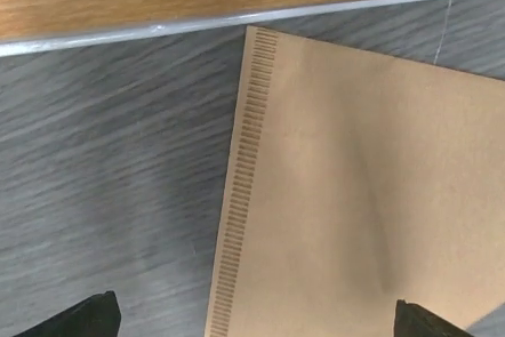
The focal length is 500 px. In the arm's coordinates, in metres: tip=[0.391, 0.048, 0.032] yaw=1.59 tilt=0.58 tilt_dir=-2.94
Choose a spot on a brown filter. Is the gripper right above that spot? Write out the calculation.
Brown filter: pixel (423, 177)
Going straight down, the gripper lands at: (259, 279)
Gap right in the picture: about 0.050 m
Gap up in the picture: about 0.035 m
Picture right, in the arm's axes = (cos(yaw), sin(yaw)) = (cos(1.59), sin(1.59)) = (-0.019, 1.000)
Picture up, in the arm's axes = (-sin(yaw), cos(yaw)) = (-1.000, -0.019)
Move = gap right * picture right + gap up * picture up = 0.050 * (-0.019, 1.000) + 0.035 * (-1.000, -0.019) = (-0.036, 0.049) m
Target = tip + move = (0.391, 0.048) + (-0.036, 0.049) = (0.355, 0.097) m
Length of the move = sqrt((-0.036)^2 + 0.049^2) = 0.061 m
Lined up (within 0.02 m)? 0.061 >= 0.02, so no
